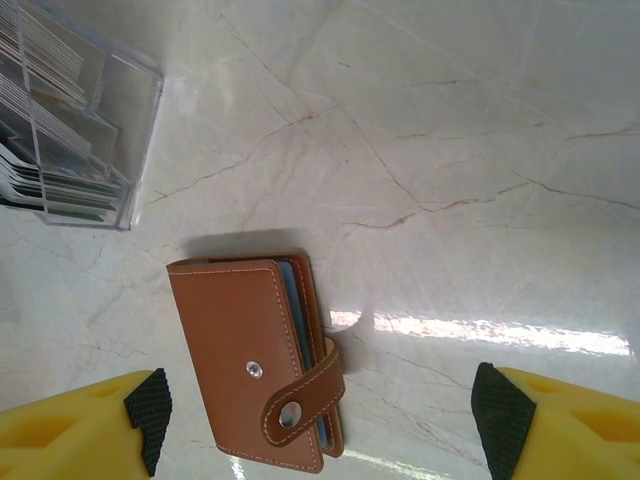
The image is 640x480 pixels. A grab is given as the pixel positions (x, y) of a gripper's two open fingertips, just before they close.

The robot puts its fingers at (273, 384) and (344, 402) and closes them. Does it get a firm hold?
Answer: Yes

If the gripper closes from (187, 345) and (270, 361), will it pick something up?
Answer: No

